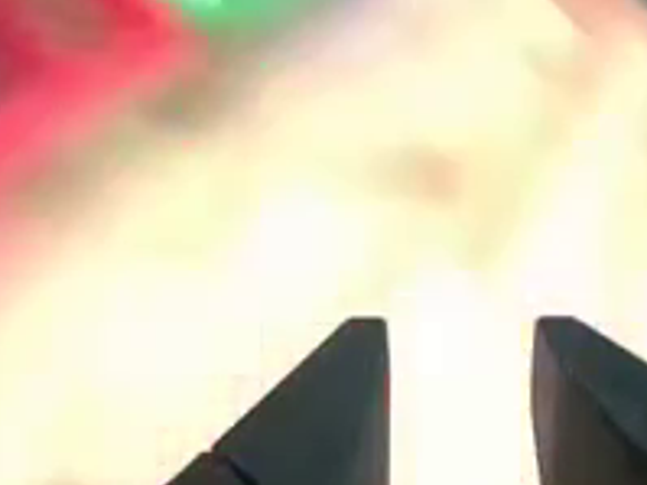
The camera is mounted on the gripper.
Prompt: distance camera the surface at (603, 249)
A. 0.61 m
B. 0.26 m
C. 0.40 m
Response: C

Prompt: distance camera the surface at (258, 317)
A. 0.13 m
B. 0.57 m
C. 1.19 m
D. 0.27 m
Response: D

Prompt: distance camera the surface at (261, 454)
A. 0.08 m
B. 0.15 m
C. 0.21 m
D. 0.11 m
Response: A

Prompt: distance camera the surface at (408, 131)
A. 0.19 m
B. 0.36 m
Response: B

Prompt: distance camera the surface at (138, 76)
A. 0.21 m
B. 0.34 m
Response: A

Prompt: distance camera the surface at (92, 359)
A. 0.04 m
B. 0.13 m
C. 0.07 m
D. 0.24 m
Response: D

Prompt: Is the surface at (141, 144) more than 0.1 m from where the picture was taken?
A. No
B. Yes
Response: B

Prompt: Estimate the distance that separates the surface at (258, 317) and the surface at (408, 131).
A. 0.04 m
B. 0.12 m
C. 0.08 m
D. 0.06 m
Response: B

